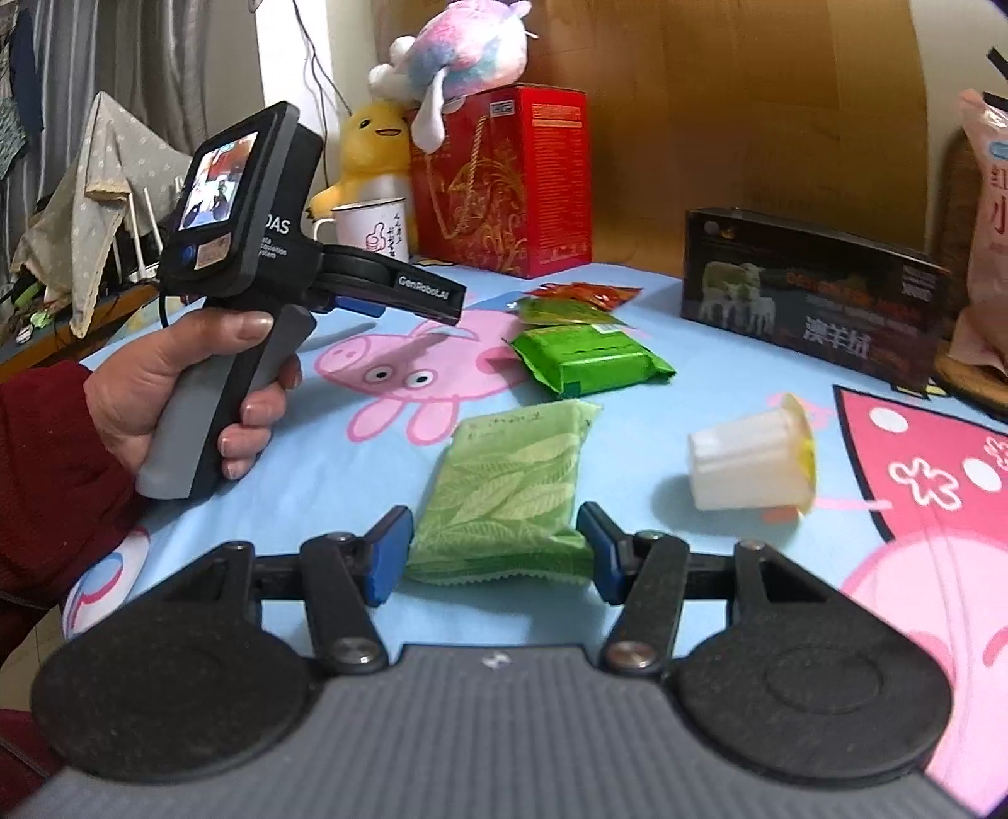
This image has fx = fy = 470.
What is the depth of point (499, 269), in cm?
50.5
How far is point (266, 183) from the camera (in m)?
0.161
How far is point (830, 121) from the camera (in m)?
0.290
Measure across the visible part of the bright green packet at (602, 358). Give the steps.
True size ≈ 7.6 cm
Endpoints: (526, 364), (656, 355)
Size in the image = √((656 - 526)² + (364 - 355)²) = 130 px
